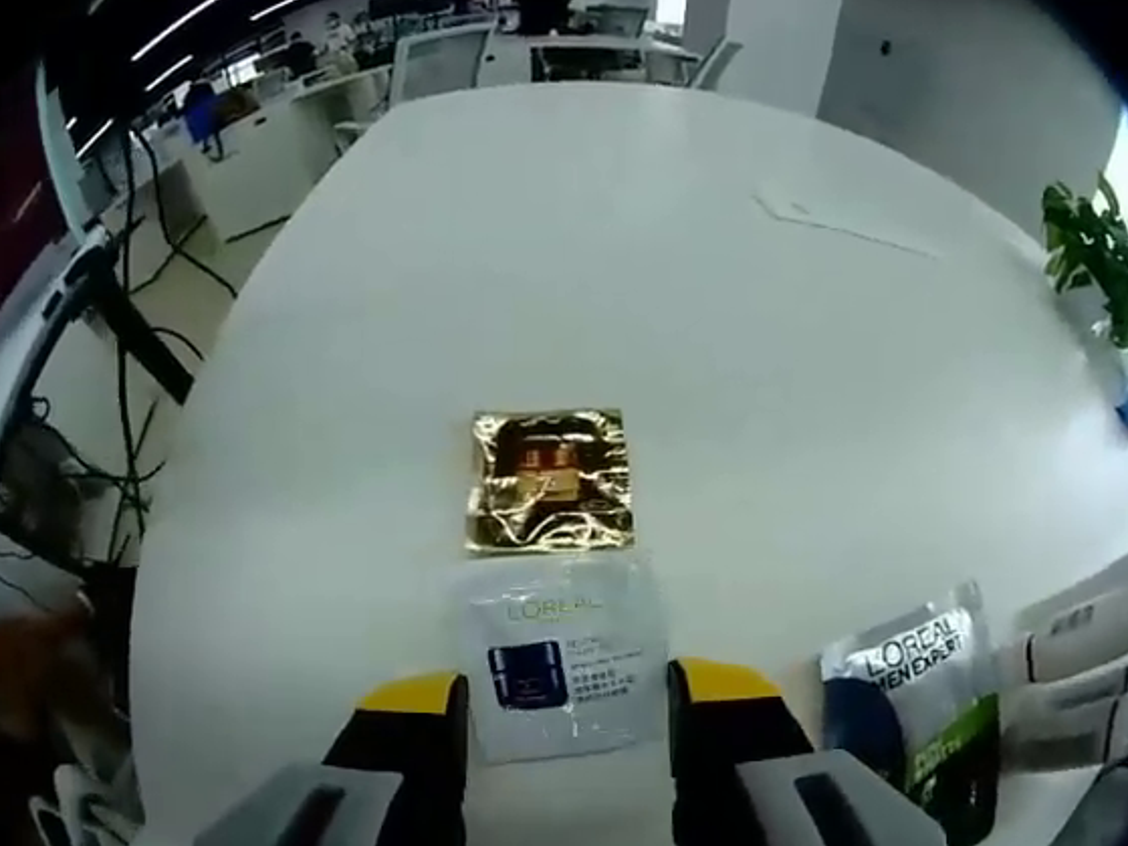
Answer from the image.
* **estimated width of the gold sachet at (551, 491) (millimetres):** 60
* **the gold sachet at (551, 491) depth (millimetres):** 167
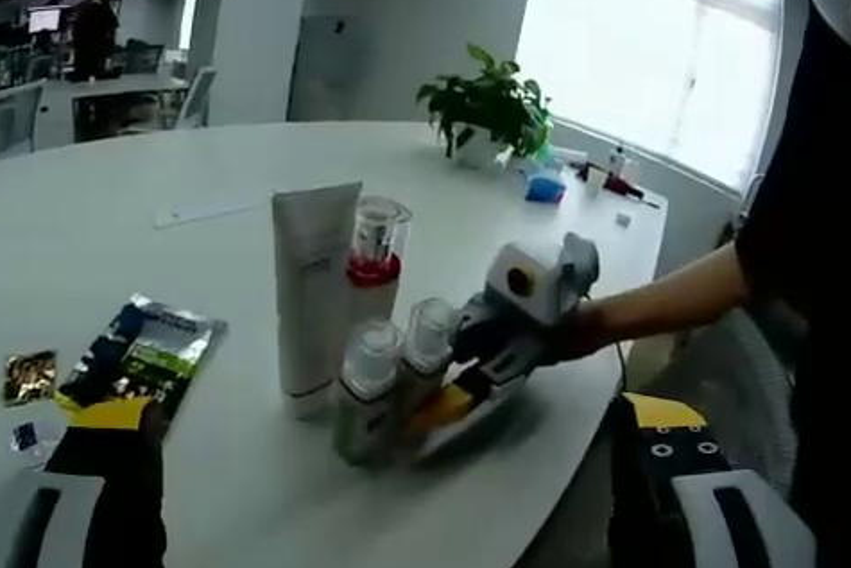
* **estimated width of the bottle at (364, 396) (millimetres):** 34
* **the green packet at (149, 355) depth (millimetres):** 278
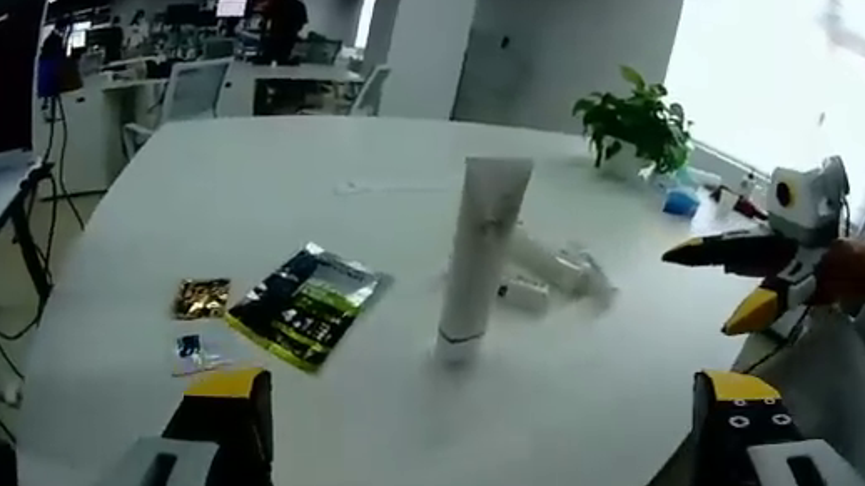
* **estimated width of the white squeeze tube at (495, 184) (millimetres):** 39
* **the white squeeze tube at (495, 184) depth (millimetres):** 232
